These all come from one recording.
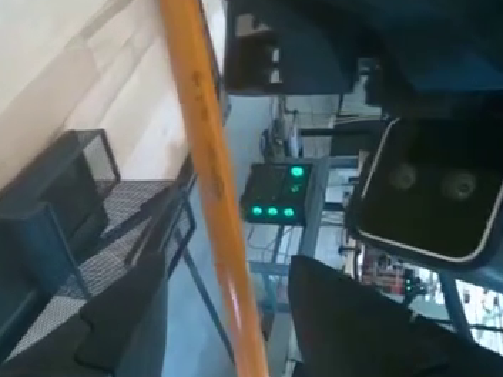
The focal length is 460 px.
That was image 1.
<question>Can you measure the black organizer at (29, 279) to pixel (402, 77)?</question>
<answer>314 mm</answer>
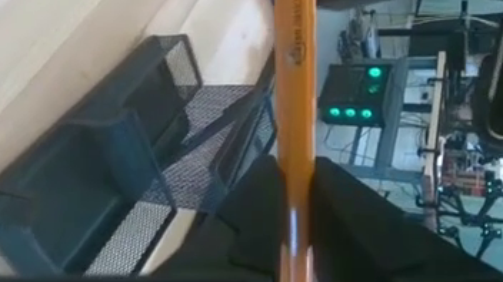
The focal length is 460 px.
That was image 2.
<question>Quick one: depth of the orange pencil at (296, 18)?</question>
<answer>85 mm</answer>
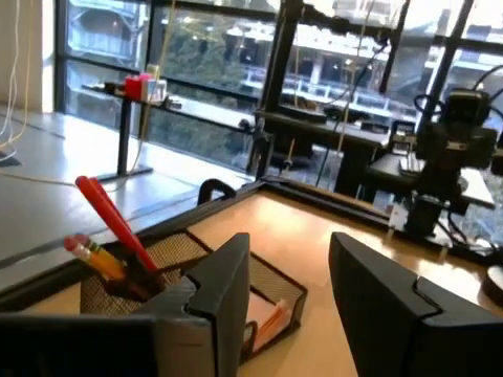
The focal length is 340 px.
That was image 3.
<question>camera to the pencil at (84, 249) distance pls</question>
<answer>215 mm</answer>
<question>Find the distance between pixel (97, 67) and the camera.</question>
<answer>4213 mm</answer>
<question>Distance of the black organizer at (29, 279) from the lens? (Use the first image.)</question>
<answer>341 mm</answer>
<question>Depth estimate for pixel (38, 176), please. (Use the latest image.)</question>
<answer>2638 mm</answer>
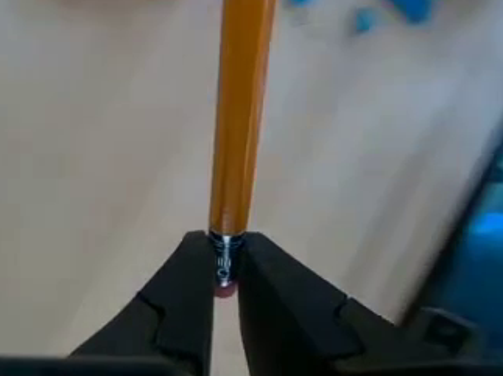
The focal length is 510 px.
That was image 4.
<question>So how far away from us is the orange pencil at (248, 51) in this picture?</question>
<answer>79 mm</answer>
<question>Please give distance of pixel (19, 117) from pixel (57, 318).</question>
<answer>113 mm</answer>
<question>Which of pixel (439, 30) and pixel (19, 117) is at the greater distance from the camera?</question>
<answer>pixel (439, 30)</answer>
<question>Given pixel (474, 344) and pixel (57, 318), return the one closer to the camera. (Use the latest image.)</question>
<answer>pixel (57, 318)</answer>
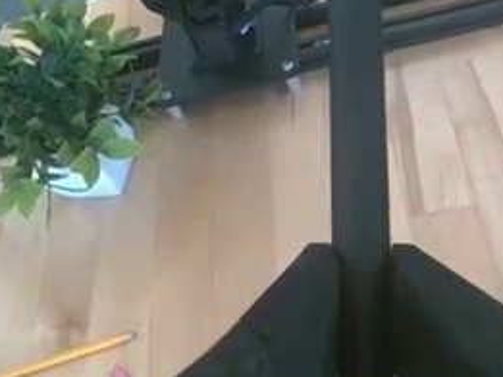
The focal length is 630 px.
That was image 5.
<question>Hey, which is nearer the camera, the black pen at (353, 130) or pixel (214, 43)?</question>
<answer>the black pen at (353, 130)</answer>
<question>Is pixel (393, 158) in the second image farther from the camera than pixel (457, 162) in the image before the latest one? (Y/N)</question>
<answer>Y</answer>
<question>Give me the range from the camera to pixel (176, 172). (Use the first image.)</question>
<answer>609 mm</answer>
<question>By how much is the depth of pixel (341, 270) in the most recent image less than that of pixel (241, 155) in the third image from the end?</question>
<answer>3674 mm</answer>
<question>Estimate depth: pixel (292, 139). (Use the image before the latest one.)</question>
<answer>345 mm</answer>
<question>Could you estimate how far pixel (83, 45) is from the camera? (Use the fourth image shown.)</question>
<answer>242 mm</answer>
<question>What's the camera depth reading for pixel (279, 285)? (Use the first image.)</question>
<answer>3765 mm</answer>
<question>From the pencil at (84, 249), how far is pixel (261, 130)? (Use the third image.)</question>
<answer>1024 mm</answer>
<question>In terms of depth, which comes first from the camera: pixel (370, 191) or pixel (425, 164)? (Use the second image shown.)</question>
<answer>pixel (370, 191)</answer>
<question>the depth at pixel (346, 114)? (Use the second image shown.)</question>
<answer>3641 mm</answer>
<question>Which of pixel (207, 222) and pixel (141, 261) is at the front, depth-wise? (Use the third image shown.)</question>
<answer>pixel (141, 261)</answer>
